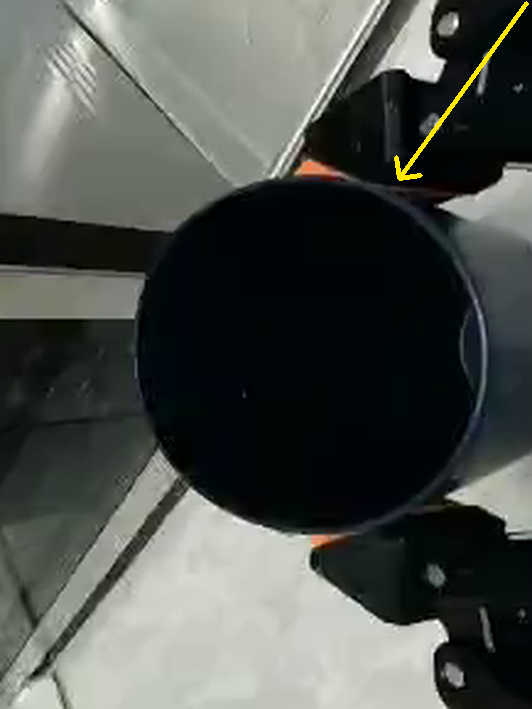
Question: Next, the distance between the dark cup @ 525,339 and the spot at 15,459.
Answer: 8 inches.

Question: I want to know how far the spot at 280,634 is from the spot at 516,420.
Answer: 11 inches.

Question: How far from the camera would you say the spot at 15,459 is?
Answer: 10 inches.

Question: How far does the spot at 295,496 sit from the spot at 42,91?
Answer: 10 inches.

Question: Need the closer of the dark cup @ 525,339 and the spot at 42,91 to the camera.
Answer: The dark cup @ 525,339.

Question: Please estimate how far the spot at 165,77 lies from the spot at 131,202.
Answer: 7 inches.

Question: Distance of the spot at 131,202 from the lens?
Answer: 10 inches.

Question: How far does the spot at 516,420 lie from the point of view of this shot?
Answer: 5 inches.

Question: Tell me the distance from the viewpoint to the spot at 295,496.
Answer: 6 inches.

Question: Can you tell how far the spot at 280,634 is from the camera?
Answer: 14 inches.

